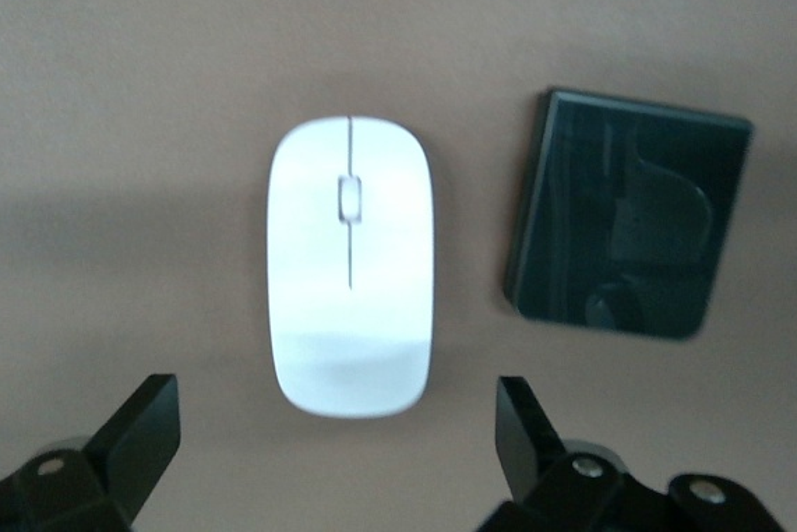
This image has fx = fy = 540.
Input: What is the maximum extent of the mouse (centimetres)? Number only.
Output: 10.7
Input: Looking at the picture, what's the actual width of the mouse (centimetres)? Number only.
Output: 5.6
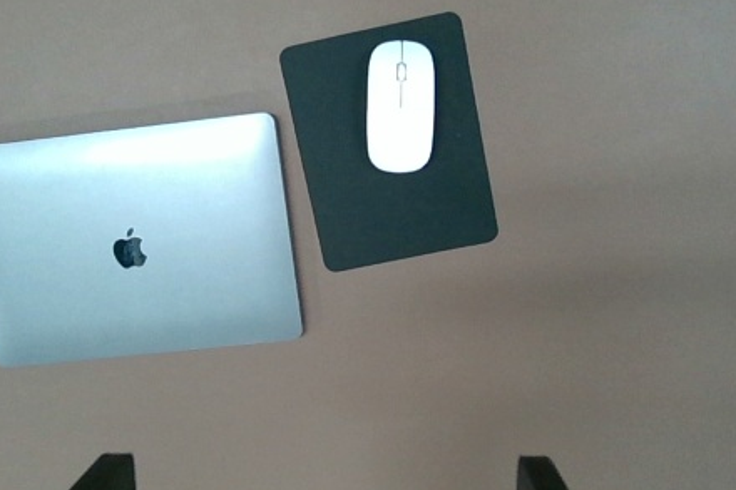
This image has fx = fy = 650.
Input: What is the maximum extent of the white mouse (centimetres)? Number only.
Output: 11.3
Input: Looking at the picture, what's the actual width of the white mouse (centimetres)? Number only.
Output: 5.8
